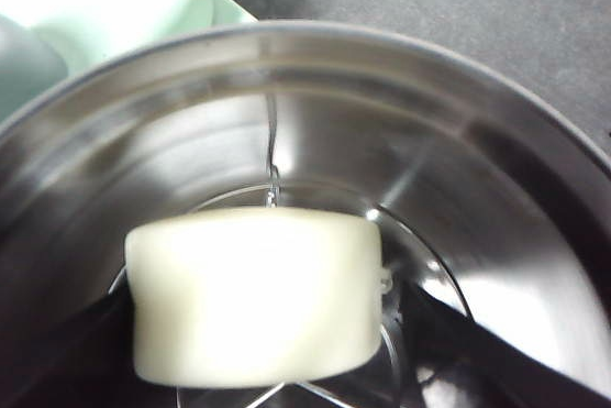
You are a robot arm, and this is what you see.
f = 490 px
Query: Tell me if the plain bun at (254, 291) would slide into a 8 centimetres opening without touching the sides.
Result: Yes.
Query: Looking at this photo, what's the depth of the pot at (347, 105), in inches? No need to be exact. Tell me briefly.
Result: The pot at (347, 105) sits 4 inches from the camera.
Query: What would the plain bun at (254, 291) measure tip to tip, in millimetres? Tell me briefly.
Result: Taking its longest dimension, the plain bun at (254, 291) measures about 55 millimetres.
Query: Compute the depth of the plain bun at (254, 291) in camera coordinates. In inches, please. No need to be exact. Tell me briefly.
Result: Seen from the camera, the plain bun at (254, 291) lies at a depth of 4 inches.
